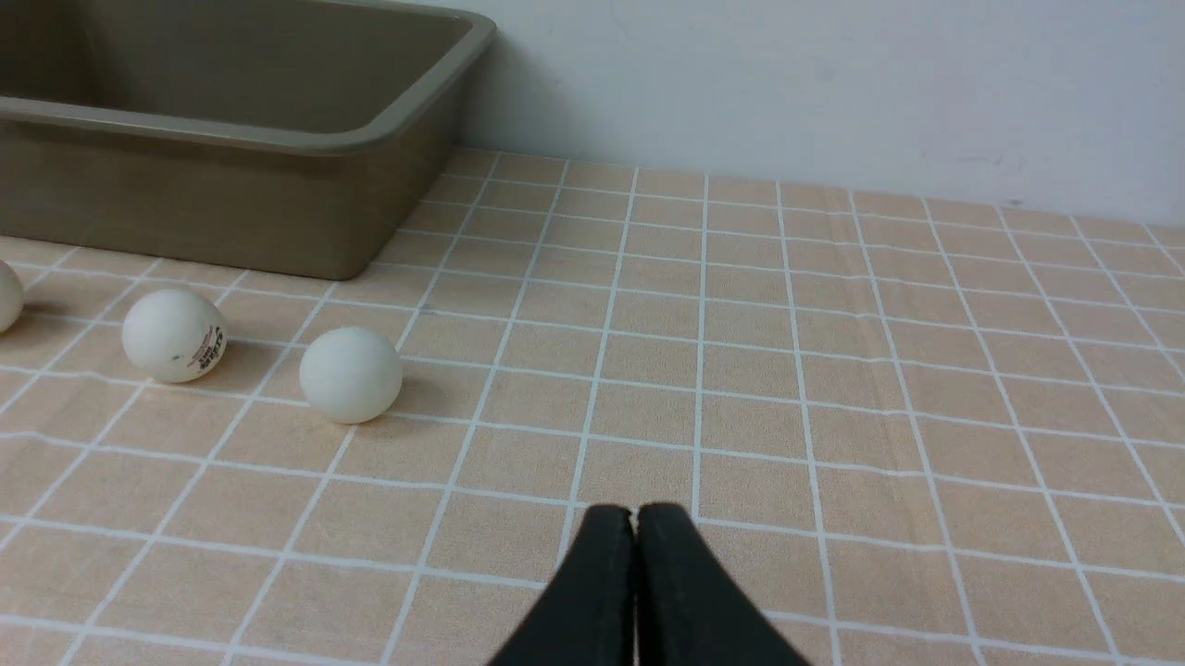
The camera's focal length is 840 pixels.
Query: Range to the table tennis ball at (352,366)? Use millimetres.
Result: 330 millimetres.
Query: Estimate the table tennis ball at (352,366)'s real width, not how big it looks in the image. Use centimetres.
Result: 4 centimetres.
